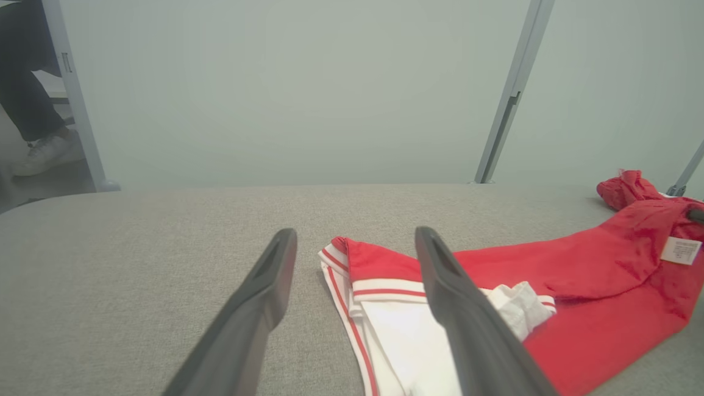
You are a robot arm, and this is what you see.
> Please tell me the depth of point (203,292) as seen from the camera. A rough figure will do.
0.24 m.
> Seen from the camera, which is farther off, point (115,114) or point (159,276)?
Point (115,114).
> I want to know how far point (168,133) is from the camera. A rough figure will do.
0.71 m.
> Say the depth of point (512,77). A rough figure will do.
0.83 m.
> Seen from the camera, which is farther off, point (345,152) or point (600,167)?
Point (600,167).
